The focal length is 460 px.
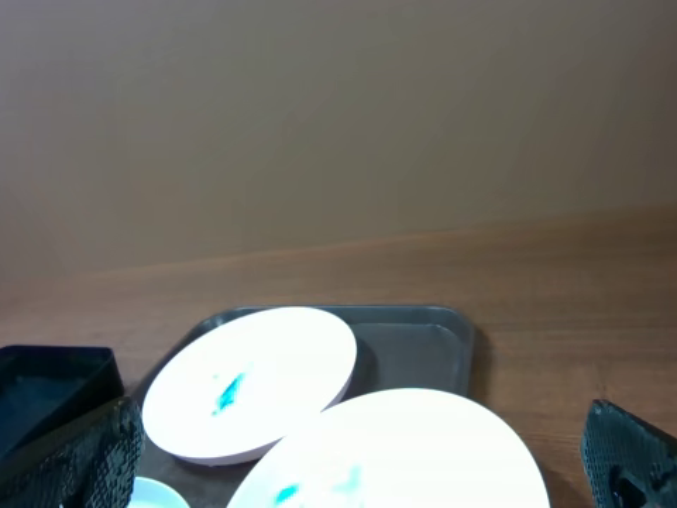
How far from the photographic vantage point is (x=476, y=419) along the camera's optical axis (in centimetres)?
27.0

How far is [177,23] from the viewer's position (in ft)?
1.867

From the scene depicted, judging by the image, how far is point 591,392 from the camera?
31.0 cm

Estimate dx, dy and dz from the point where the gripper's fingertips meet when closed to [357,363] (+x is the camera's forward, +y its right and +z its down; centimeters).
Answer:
(30.7, 1.2, 6.1)

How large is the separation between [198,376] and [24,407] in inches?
7.33

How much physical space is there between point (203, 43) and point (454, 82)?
31.2 centimetres

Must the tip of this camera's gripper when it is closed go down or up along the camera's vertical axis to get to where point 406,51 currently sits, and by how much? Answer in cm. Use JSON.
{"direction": "up", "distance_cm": 26.8}

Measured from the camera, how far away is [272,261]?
2.143 feet

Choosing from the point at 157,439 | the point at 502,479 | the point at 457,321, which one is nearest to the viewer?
the point at 502,479

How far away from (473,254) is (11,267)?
798 millimetres

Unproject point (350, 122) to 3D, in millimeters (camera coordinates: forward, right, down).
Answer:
(576, 16, -166)

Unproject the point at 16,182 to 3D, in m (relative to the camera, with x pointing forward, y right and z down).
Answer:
(0.745, -0.508, -0.113)

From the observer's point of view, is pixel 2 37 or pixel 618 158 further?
pixel 2 37

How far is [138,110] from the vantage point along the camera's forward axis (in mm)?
637

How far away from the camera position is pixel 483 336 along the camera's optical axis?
0.394 metres

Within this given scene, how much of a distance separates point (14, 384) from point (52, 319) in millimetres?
165

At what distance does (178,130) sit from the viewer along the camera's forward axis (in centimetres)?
63.6

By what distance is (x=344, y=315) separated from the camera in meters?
0.463

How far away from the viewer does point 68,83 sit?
642 mm

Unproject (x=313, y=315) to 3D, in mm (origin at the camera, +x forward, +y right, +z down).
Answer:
(445, -23, 59)

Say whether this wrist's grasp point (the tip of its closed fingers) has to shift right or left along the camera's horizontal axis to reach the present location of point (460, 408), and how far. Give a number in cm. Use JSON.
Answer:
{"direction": "right", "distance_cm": 7.2}

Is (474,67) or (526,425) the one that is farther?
(474,67)

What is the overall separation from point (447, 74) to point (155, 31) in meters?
0.366

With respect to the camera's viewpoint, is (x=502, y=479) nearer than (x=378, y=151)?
Yes

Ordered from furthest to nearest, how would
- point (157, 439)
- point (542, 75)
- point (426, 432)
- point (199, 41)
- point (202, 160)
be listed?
point (202, 160) > point (199, 41) > point (542, 75) > point (157, 439) > point (426, 432)

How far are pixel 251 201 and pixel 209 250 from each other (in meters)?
0.118

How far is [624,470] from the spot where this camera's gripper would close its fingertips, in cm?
4.9
